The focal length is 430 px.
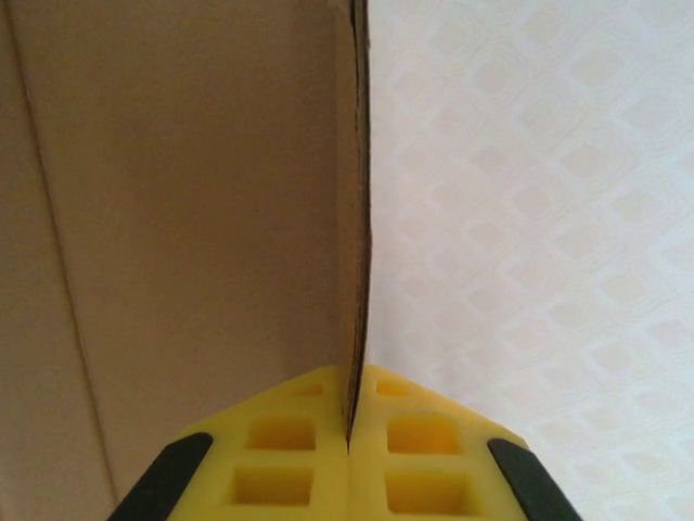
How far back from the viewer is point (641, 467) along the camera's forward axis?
1.198 feet

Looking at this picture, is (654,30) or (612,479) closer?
(654,30)

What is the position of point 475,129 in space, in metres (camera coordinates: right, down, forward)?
(0.107, -0.106, 0.349)

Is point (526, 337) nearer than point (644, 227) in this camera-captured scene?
No

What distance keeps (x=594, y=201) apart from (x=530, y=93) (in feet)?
0.31

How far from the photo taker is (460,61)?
0.34m

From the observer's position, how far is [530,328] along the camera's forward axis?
378mm

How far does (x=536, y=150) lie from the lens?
1.078ft

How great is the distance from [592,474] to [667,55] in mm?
355

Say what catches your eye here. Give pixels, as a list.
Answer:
- paper box [185, 195]

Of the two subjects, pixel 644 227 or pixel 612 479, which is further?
pixel 612 479

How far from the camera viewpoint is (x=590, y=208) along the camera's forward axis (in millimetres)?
321

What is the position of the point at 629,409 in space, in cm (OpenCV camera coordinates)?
(23.9, 12.7, 35.4)

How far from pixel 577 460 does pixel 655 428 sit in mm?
80

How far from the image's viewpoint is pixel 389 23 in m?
0.36

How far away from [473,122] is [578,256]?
0.14 meters

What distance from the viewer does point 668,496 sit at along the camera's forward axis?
36.1 centimetres

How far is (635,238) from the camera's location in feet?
1.02
